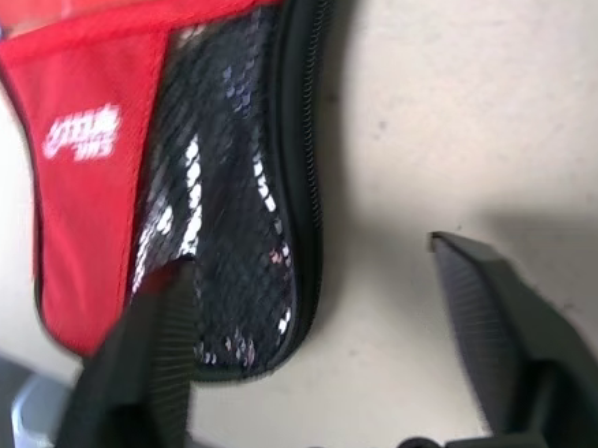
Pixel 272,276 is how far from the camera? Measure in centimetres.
Around 18.0 centimetres.
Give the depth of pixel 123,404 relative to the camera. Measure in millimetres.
Around 80 millimetres.
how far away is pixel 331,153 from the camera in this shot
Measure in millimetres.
Around 186 millimetres.
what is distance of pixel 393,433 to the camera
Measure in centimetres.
Around 19.4 centimetres.
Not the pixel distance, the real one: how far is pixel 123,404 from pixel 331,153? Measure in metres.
Around 0.123 metres.
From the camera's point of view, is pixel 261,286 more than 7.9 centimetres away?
Yes.
